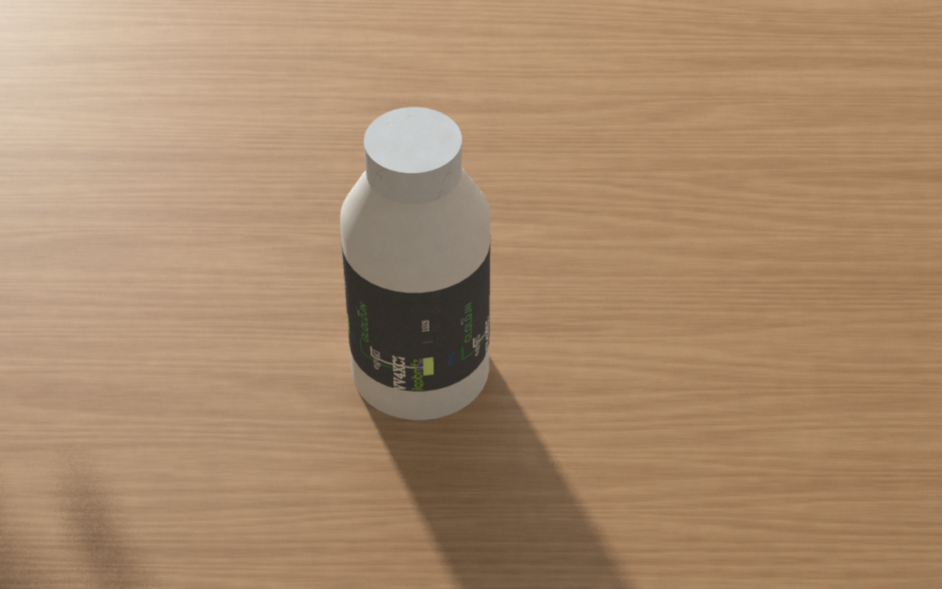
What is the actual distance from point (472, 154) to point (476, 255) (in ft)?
0.462

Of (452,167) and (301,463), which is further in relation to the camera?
(301,463)

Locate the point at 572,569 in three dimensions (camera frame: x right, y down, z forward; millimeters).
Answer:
(32, 87, 586)

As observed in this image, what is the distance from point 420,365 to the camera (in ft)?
1.992

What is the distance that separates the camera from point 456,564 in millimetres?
588

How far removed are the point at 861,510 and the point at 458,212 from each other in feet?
0.539

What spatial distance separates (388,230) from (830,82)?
0.254 meters

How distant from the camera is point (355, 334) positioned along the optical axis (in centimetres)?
61.3

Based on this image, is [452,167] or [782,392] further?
[782,392]

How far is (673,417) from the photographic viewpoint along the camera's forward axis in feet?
2.061

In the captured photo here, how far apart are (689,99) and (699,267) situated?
93 mm

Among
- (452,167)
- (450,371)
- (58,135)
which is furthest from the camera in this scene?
(58,135)

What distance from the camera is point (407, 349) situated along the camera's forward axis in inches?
23.68

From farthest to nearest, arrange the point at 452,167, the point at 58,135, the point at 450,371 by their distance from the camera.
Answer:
1. the point at 58,135
2. the point at 450,371
3. the point at 452,167

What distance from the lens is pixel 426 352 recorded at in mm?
603

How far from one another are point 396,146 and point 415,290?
0.047m

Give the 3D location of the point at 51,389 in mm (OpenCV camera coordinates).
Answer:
(-144, 33, 637)

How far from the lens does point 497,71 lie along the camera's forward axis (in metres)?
0.752

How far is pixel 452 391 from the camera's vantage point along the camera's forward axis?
621 mm

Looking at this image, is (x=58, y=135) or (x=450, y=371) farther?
(x=58, y=135)

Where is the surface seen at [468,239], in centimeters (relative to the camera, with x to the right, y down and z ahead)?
(-0.1, -1.7, 57.8)

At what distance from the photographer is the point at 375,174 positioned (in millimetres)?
564
